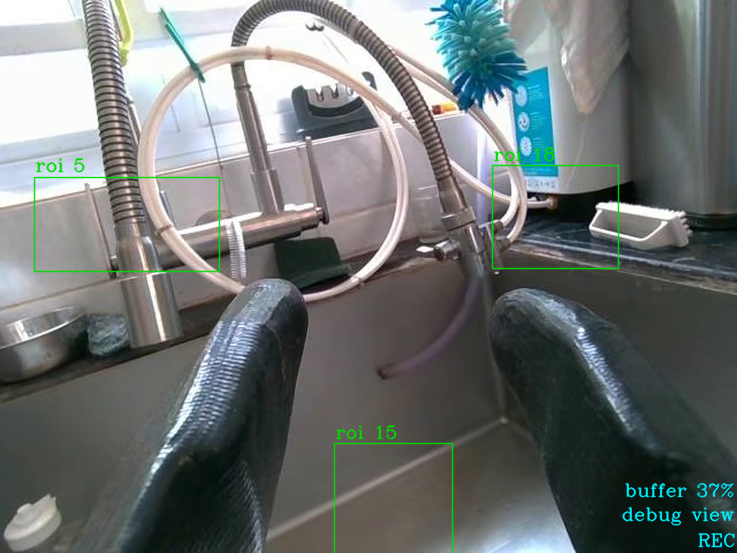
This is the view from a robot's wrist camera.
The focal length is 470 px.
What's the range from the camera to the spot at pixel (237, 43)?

Roughly 39 cm from the viewpoint.

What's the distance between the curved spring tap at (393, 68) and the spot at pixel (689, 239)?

My estimate is 25 cm.

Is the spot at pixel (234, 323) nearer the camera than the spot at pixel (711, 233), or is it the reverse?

The spot at pixel (234, 323) sits closer.

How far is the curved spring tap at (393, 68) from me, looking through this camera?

Roughly 32 cm from the viewpoint.

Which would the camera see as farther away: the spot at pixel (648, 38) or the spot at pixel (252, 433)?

That's the spot at pixel (648, 38).

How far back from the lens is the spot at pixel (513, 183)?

About 39 cm from the camera.

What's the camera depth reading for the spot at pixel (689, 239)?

The camera is 34 cm from the spot at pixel (689, 239).

